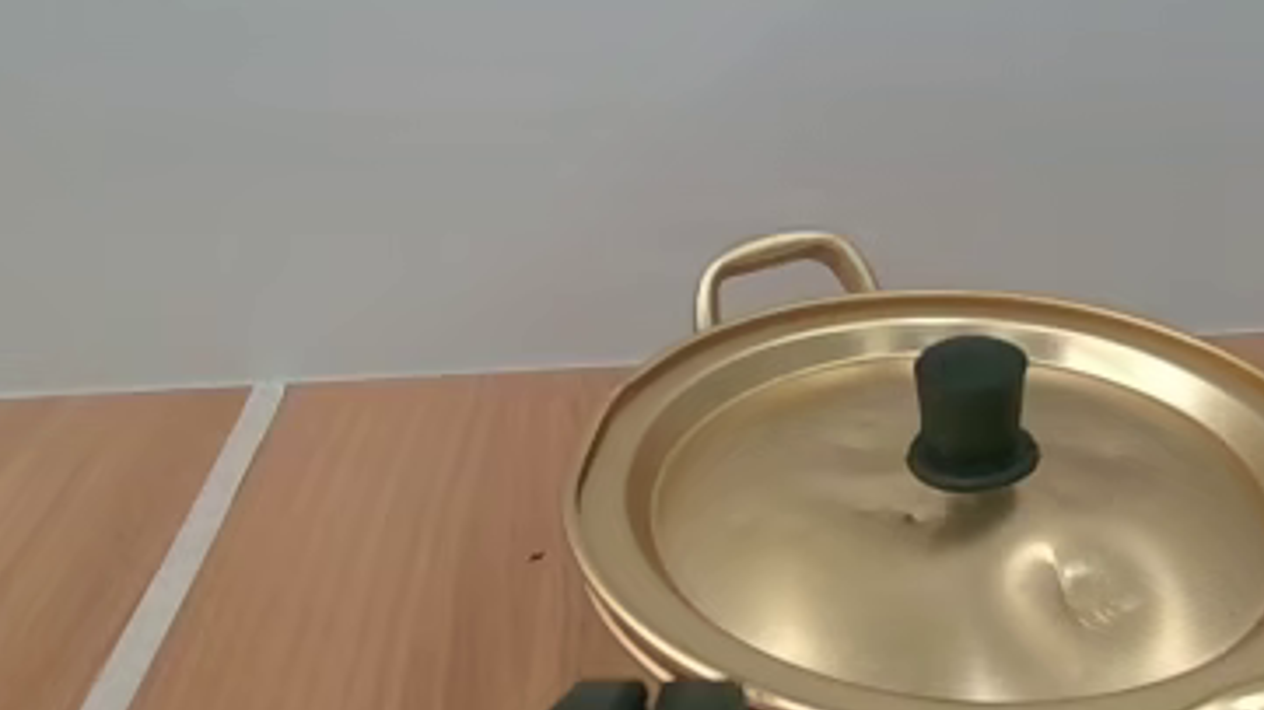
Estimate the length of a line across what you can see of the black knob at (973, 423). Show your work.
Actual size ≈ 3.2 cm
Edge pixels: (973, 337), (973, 491)
Apparent size = 491 - 337 = 154 px
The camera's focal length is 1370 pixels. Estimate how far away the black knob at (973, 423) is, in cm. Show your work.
Depth = focal length × actual size / apparent size = 1370 × 3.2 / 154 = 28.5 cm
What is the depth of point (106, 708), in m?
0.345
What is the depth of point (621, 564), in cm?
26.7
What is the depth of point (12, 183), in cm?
45.5
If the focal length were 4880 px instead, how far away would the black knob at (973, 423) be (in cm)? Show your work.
Depth = focal length × actual size / apparent size = 4880 × 3.2 / 154 = 101.4 cm
